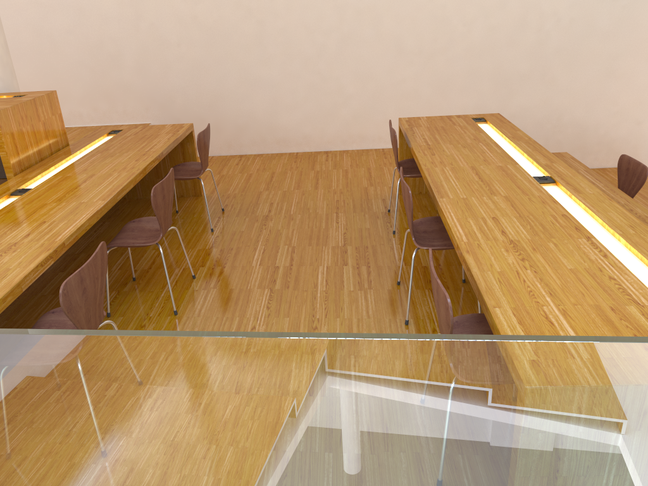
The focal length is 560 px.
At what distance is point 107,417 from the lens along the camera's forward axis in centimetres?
149

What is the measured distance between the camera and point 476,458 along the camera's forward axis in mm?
1418

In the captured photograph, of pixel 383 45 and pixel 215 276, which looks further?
pixel 383 45

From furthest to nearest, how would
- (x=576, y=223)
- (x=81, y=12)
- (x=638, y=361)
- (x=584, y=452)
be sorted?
(x=81, y=12) → (x=576, y=223) → (x=584, y=452) → (x=638, y=361)

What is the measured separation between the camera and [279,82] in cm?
557

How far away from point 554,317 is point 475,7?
441 cm

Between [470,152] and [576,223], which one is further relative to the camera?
[470,152]

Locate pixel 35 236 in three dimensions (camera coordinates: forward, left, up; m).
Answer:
(2.44, 1.26, 0.03)

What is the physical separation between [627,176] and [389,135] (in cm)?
247

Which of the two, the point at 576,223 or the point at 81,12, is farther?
the point at 81,12

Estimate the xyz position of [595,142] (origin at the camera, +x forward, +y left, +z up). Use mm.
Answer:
(5739, -2773, 1032)

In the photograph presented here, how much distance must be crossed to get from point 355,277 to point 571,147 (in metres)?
3.66

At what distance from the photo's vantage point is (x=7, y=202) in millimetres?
2959

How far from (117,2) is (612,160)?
17.0 feet

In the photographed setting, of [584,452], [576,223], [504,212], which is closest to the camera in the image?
[584,452]

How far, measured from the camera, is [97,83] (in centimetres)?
562

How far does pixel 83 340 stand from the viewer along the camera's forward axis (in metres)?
1.39

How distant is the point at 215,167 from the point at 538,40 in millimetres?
3335

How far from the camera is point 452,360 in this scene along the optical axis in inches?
51.3

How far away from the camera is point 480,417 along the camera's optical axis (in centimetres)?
136

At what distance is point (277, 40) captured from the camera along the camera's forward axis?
17.8 feet

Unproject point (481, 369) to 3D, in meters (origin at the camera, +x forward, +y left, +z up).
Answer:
(1.31, -0.37, -0.30)

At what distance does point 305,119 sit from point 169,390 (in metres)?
4.59
